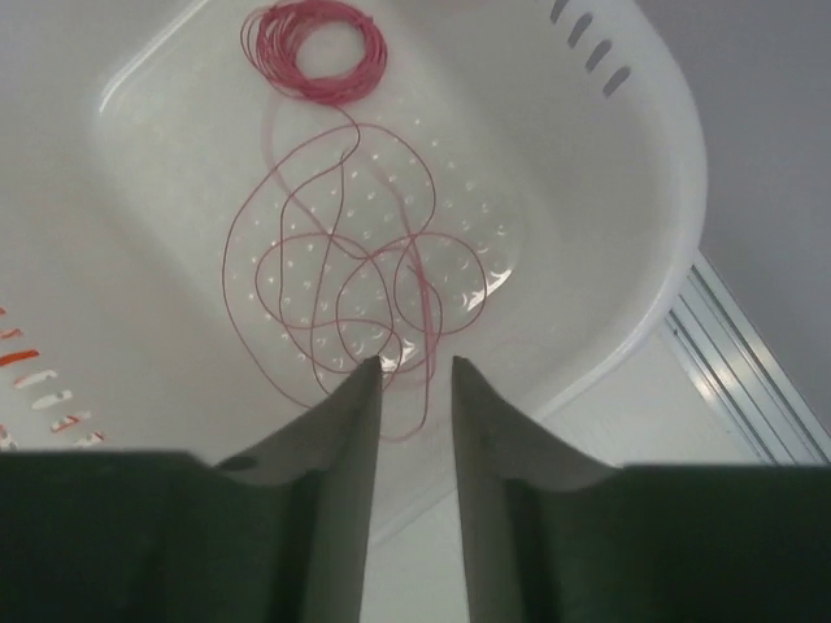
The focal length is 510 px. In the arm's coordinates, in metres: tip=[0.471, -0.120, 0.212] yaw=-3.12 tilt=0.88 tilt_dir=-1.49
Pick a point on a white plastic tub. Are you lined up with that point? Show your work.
White plastic tub: at (547, 113)
Spot straight below the gripper: (438, 344)
Error right in the picture ≈ 0.058 m
Error up in the picture ≈ 0.119 m
Picture right, in the arm's axes = (cos(yaw), sin(yaw)) = (cos(-3.12), sin(-3.12)) = (-1.000, -0.022)
Picture up, in the arm's axes = (-sin(yaw), cos(yaw)) = (0.022, -1.000)
Move = error right × picture right + error up × picture up = 0.058 × (-1.000, -0.022) + 0.119 × (0.022, -1.000) = (-0.055, -0.120) m
Goal = tip + move = (0.471, -0.120) + (-0.055, -0.120) = (0.416, -0.240) m
Distance to move = √((-0.055)² + (-0.120)²) = 0.132 m
Lined up (within 0.02 m)? 0.132 ≥ 0.02, so no
